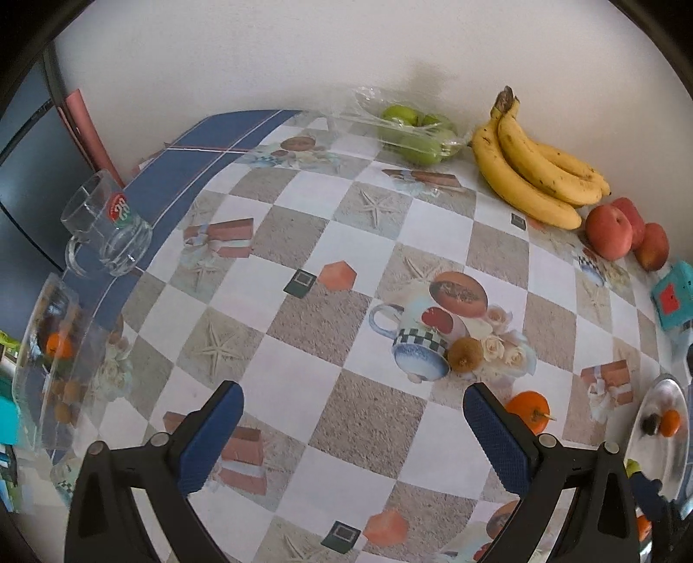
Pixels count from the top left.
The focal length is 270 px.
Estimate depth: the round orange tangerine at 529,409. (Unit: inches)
Its depth is about 5.5 in.
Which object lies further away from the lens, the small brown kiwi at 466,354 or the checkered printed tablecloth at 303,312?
The checkered printed tablecloth.
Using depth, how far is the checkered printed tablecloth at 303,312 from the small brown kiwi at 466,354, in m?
Straight line: 0.125 m.
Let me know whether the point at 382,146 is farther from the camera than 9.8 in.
yes
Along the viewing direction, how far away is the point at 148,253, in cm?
Close to 24.7 cm.
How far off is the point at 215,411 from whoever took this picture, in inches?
Looks like 3.2 in.
